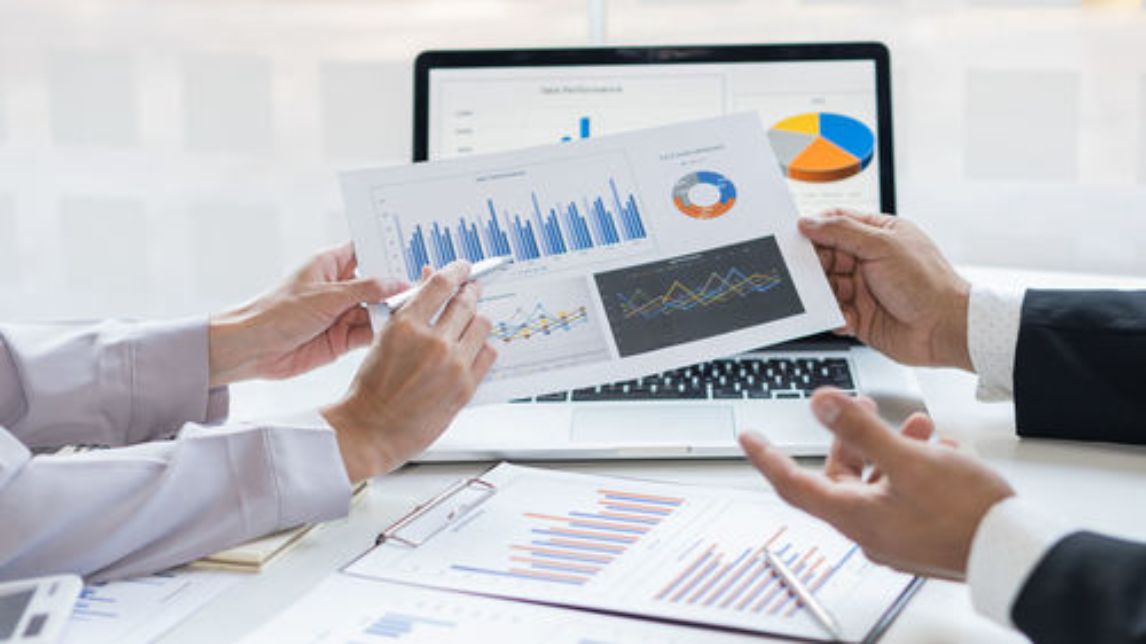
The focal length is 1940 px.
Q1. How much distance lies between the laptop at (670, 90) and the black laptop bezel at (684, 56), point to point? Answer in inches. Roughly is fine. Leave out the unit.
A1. 1

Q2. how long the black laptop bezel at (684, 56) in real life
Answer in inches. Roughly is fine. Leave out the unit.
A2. 13

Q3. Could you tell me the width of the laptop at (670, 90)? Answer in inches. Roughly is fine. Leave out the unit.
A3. 13

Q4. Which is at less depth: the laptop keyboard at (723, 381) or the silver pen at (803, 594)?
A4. silver pen

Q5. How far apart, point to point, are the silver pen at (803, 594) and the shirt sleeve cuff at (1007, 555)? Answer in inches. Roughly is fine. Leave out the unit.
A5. 4

